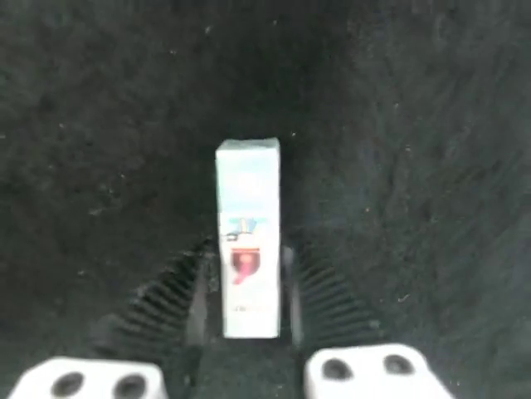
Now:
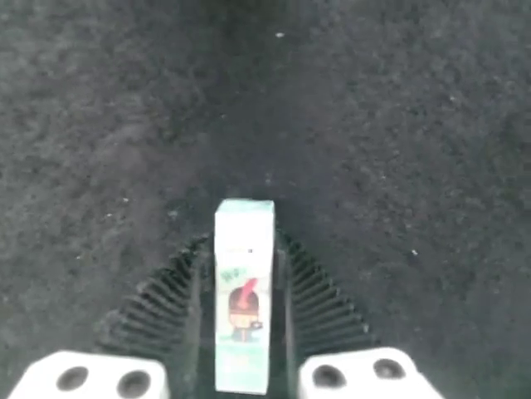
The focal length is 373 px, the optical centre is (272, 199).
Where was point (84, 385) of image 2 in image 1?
on the gripper
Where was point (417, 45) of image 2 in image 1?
out of view
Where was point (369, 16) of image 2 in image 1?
out of view
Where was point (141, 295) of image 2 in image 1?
on the gripper
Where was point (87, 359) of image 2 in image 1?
on the gripper
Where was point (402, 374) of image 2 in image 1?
on the gripper
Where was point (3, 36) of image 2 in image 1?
out of view
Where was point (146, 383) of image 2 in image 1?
on the gripper
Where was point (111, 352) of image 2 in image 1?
on the gripper
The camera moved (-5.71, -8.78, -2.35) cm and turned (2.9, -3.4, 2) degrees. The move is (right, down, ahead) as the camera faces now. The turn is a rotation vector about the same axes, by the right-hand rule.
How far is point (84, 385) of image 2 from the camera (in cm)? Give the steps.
In image 1: it moves with the camera, so can't triangulate
Depth ~ 7.1 cm
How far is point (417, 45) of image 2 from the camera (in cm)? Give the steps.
In image 1: out of view, so can't triangulate
Depth ~ 12.5 cm
